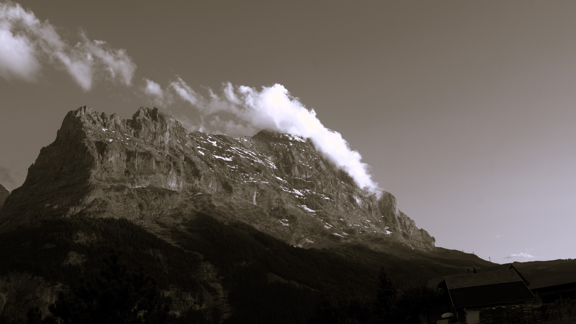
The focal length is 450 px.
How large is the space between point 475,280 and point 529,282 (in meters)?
14.7

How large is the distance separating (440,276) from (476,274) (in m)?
10.3

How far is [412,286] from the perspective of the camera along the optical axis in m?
65.1

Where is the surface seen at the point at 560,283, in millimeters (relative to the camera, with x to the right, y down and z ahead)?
(35456, 15808, 58281)

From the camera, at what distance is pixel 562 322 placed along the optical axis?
3562 centimetres

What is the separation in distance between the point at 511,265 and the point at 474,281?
10484 mm

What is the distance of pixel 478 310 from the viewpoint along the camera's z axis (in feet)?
185

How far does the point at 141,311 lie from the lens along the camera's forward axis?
47250 mm

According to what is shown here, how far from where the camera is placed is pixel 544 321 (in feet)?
132

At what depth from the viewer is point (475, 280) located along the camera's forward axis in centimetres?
6056

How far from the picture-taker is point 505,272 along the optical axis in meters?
61.8

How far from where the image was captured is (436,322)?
61438mm

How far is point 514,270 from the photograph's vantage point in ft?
208

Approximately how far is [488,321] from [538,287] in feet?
67.3

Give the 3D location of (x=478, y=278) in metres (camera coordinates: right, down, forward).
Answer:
(25.92, 15.88, 60.97)

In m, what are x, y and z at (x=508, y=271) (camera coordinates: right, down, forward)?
(30.54, 15.20, 62.00)
